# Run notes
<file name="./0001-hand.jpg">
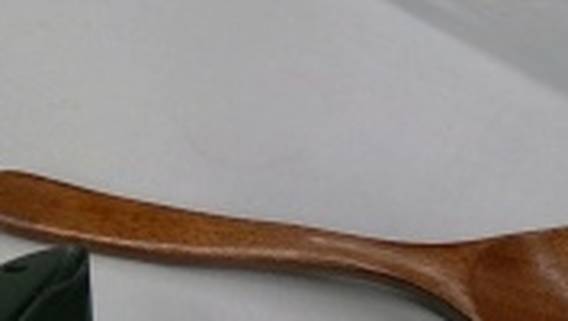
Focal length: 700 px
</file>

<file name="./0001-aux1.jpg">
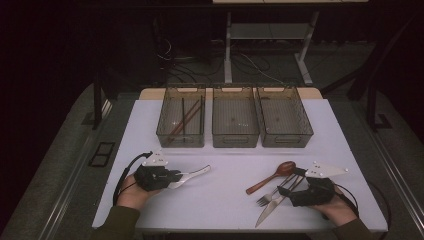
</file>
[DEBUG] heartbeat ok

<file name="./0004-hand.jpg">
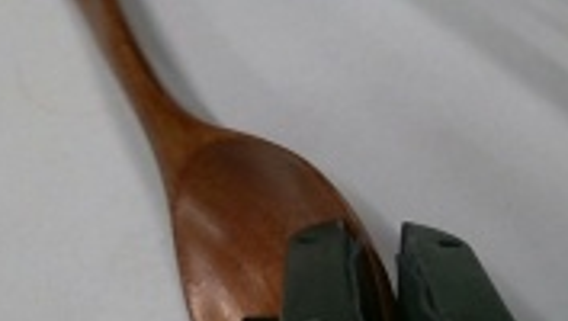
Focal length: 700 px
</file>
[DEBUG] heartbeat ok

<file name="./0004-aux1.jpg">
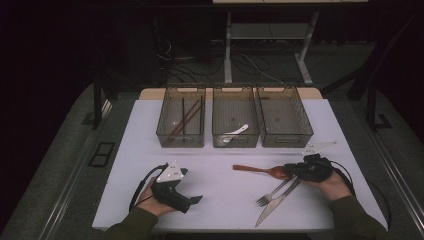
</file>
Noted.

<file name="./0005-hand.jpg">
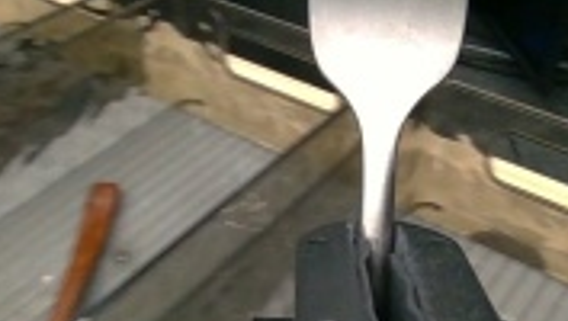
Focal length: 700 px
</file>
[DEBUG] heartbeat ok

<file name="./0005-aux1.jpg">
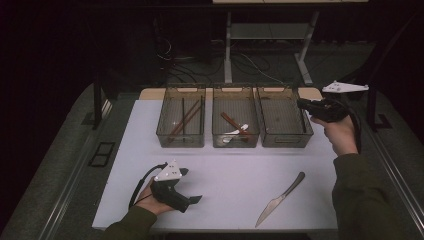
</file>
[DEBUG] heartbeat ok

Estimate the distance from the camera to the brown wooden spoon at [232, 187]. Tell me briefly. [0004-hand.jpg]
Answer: I'd estimate 11.3cm.
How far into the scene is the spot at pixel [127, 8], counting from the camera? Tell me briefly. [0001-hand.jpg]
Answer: It's 23.3cm away.
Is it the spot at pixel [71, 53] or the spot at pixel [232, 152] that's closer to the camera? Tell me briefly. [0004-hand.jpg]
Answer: The spot at pixel [232, 152], it seems.
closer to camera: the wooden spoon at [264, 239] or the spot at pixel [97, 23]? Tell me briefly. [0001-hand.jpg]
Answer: The wooden spoon at [264, 239] is nearer.
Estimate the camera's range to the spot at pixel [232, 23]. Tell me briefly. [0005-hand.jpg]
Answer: Close to 40.5cm.
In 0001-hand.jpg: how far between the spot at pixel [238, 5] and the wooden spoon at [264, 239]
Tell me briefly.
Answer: roughly 10.3cm
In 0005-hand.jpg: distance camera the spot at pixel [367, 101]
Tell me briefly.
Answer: Looks like 10.5cm.
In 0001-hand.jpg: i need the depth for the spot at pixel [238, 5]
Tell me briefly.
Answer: About 22.9cm.
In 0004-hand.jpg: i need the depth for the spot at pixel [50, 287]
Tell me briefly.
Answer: I'd estimate 13.6cm.
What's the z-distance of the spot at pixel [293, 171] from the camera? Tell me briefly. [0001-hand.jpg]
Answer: About 17.5cm.
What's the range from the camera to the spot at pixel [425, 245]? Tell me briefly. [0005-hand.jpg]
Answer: 9.5cm from the camera.
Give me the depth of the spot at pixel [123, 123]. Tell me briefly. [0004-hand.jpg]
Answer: The spot at pixel [123, 123] sits about 15.6cm away.
